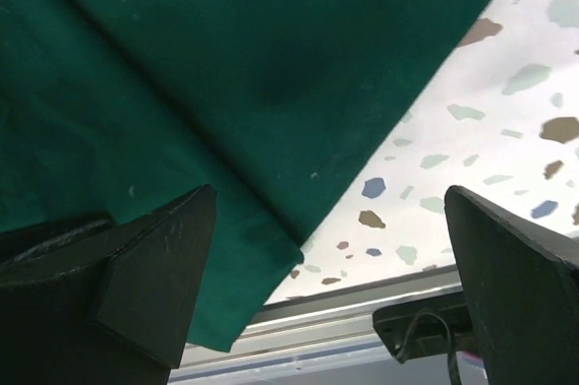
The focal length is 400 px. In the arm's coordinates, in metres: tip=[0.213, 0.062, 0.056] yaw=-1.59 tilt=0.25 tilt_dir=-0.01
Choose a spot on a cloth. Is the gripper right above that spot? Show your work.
Cloth: pixel (238, 45)
Going straight down, the gripper lands at: (331, 127)
Gap right in the picture ≈ -0.037 m
Gap up in the picture ≈ 0.040 m
Picture right, in the arm's axes = (cos(yaw), sin(yaw)) = (cos(-1.59), sin(-1.59)) = (-0.019, -1.000)
Picture up, in the arm's axes = (-sin(yaw), cos(yaw)) = (1.000, -0.019)
Move = gap right · picture right + gap up · picture up = -0.037 · (-0.019, -1.000) + 0.040 · (1.000, -0.019) = (0.041, 0.036) m
Target = tip + move = (0.213, 0.062) + (0.041, 0.036) = (0.254, 0.098) m
Distance to move = √(0.041² + 0.036²) = 0.055 m
Lined up (within 0.02 m)? 0.055 ≥ 0.02, so no
